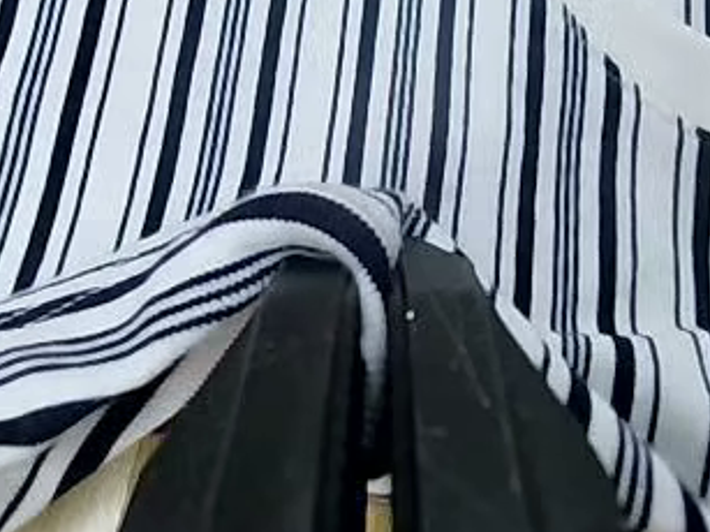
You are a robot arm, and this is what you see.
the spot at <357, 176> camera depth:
13.2 centimetres.
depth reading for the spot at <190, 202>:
13.0 centimetres.
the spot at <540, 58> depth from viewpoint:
13.9 centimetres.
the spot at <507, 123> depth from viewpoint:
13.5 centimetres.
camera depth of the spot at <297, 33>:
13.9 centimetres.
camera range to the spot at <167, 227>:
12.8 centimetres.
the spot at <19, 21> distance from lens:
13.8 centimetres.
